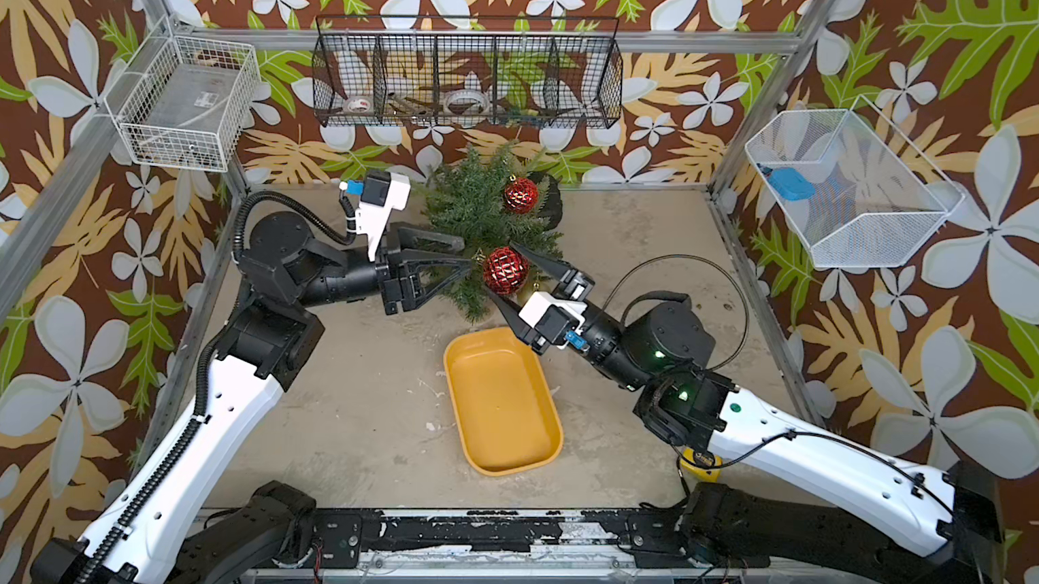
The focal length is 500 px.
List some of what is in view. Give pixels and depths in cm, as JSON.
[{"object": "red faceted ball ornament", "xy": [520, 196], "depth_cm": 72.5}, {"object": "yellow plastic tray", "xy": [488, 372], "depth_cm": 91.6}, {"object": "white tape roll", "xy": [462, 99], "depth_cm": 100.7}, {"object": "black tree pot", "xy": [552, 205], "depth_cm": 111.5}]
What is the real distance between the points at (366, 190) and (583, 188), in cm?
88.1
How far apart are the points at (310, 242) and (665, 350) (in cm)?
34.8
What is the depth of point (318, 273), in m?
0.51
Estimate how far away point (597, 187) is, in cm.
127.6
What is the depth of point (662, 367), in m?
0.49
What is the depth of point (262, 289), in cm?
49.2
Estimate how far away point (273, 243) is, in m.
0.47
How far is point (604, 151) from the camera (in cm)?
119.3
